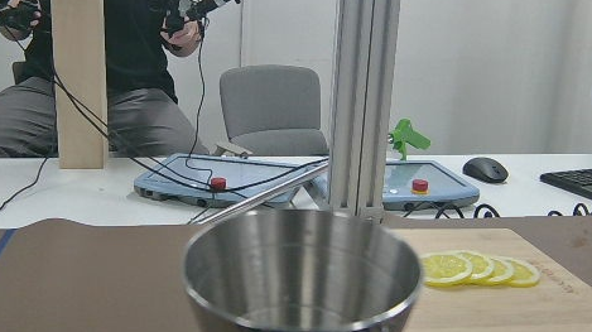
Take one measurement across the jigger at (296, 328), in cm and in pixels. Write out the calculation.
Real size ≈ 5.9 cm
Edges: (201, 328), (402, 328)
Size in the image = 402 - 201 = 201 px
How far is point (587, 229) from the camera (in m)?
0.728
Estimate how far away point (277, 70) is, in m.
2.217
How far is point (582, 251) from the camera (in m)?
0.658
